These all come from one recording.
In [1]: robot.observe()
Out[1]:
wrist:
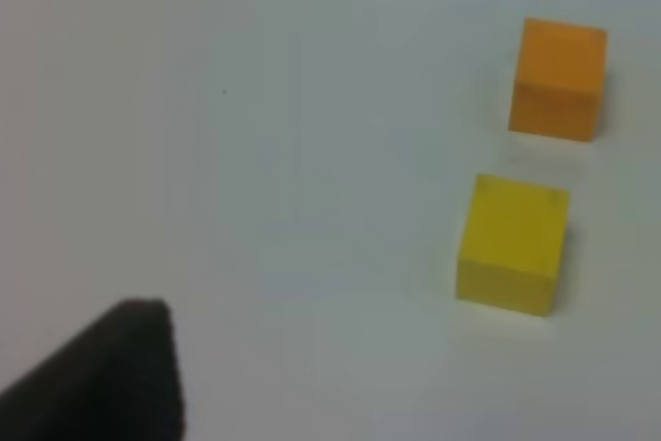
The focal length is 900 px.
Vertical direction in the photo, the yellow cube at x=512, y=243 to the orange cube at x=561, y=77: up.
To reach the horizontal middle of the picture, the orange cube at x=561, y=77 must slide left.
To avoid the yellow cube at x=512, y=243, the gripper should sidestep left.
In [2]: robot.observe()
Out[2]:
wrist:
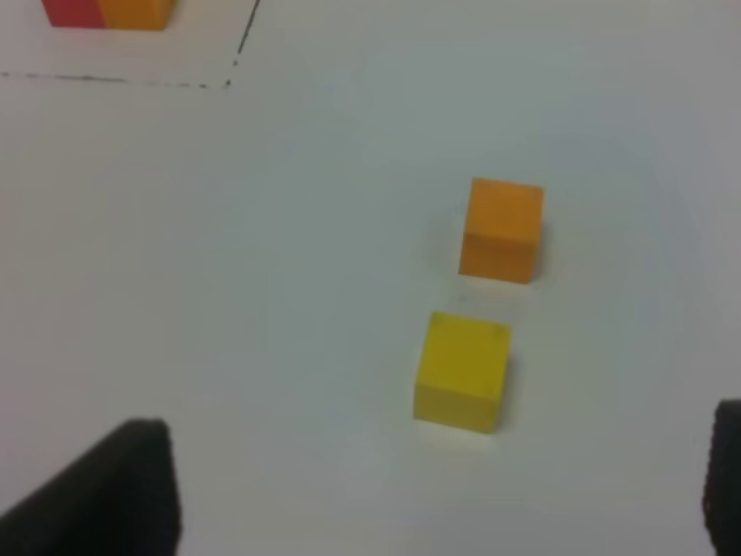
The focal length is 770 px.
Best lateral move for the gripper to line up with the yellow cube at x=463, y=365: right.
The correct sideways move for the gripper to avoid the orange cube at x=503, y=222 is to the left.
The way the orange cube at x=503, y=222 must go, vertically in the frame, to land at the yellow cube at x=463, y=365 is down.
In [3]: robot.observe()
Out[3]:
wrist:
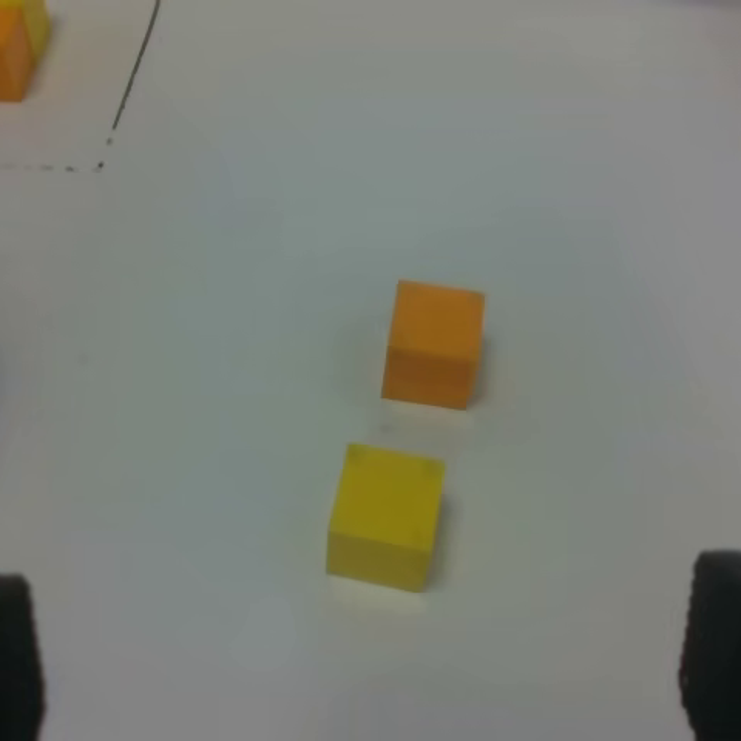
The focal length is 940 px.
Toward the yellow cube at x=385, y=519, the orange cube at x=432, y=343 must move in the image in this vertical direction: down.
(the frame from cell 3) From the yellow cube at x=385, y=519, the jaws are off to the left as seen in the photo.
